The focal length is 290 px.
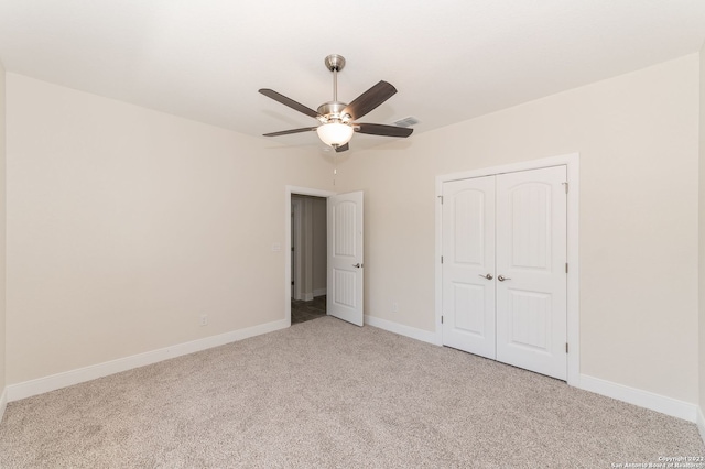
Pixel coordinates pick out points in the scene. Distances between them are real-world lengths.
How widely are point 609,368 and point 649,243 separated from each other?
1070 millimetres

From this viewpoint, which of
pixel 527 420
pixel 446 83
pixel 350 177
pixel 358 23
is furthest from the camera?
pixel 350 177

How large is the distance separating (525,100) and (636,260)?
5.56 ft

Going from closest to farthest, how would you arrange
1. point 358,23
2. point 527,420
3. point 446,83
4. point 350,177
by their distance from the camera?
point 358,23
point 527,420
point 446,83
point 350,177

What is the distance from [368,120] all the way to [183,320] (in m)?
3.04

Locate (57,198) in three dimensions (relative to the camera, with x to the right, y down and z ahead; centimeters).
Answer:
(-256, -31, 256)

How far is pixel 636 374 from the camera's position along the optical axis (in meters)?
2.34

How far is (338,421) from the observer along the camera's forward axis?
211 centimetres

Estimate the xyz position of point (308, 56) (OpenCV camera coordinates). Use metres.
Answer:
(-0.31, -1.29, 2.13)

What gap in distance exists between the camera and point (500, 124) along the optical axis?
10.1 feet

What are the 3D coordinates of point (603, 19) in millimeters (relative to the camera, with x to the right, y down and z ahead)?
(1516, -1303, 1781)

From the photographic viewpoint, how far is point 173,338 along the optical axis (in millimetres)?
3234

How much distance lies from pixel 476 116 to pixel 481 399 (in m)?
2.78

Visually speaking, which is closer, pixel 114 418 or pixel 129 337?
pixel 114 418

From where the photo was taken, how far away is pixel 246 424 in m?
2.07

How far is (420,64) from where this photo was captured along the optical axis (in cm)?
225

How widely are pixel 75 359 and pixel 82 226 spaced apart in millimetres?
1198

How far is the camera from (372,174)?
14.2 ft

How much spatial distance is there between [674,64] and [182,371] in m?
4.87

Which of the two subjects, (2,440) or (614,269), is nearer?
(2,440)

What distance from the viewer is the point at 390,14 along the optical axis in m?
1.75

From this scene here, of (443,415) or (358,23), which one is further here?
(443,415)

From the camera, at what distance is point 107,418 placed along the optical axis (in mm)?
2131
